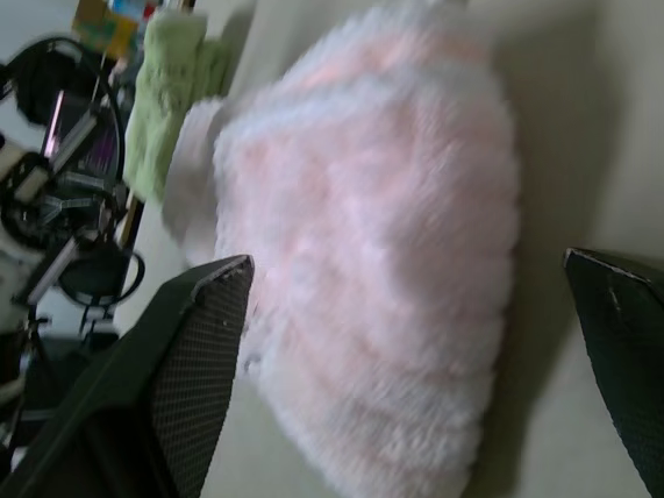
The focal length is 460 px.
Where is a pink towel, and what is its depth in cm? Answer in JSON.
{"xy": [350, 291], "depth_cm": 10.6}
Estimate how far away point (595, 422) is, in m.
0.088
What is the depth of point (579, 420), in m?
0.090
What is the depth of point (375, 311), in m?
0.099
